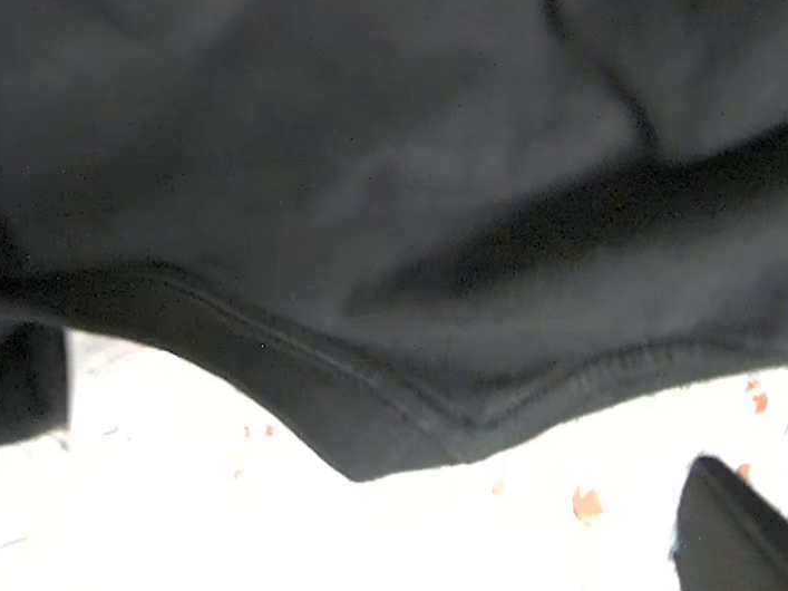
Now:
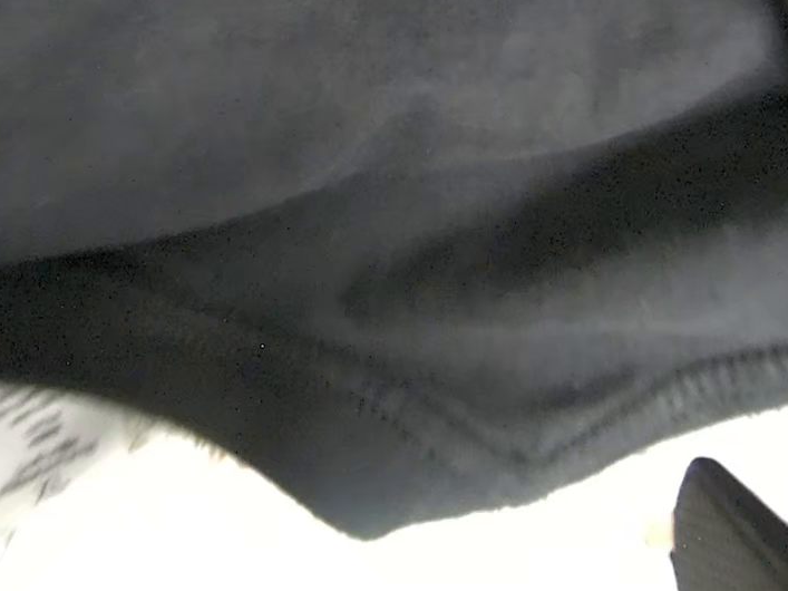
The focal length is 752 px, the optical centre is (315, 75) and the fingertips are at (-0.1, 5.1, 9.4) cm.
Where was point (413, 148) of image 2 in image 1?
[388, 196]
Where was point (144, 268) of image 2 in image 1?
[206, 279]
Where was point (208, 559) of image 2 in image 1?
[246, 492]
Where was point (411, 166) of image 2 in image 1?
[390, 209]
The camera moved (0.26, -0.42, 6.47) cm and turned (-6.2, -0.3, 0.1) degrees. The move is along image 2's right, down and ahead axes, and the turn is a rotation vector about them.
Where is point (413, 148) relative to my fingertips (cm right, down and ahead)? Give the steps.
Match in image 1: (388, 196)
Lens distortion: small, but non-square pixels can throw off triangulation
Depth by eye ~ 12.3 cm
Right of the camera = (x - centre x) * depth / focal length = (413 - 315) * 12.3 / 752 = 1.6 cm
Down from the camera = (y - centre y) * depth / focal length = (148 - 75) * 12.3 / 752 = 1.2 cm
Offset = (right, down, depth) - fingertips = (1.6, 1.2, 12.3) - (-0.1, 5.1, 9.4) = (1.7, -3.9, 2.9) cm
Is that point where the fingertips would close? no
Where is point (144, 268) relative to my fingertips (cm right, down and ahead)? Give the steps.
Match in image 1: (206, 279)
Lens distortion: small, but non-square pixels can throw off triangulation
Depth by eye ~ 12.5 cm
Right of the camera ~ -2.8 cm
Down from the camera ~ 3.0 cm
Offset = (right, down, depth) - fingertips = (-2.8, 3.0, 12.5) - (-0.1, 5.1, 9.4) = (-2.7, -2.1, 3.1) cm
Is that point where the fingertips would close? no
